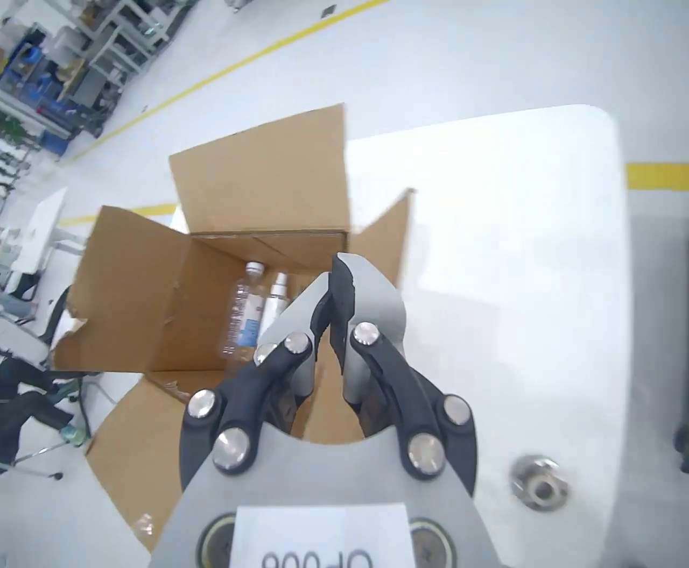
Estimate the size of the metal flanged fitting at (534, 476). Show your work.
Actual size ~ 6.1 cm
Edges: (524, 456), (552, 510)
Apparent size = sqrt((552 - 524)**2 + (510 - 456)**2) = 61 px
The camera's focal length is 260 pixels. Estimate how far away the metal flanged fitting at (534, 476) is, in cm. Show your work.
Distance = focal length * actual size / apparent size = 260 * 6.1 / 61 = 26.0 cm
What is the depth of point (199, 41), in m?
2.885
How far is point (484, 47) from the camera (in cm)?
112.7
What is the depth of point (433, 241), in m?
0.385
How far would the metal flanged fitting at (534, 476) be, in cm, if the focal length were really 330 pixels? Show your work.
Distance = focal length * actual size / apparent size = 330 * 6.1 / 61 = 33.0 cm
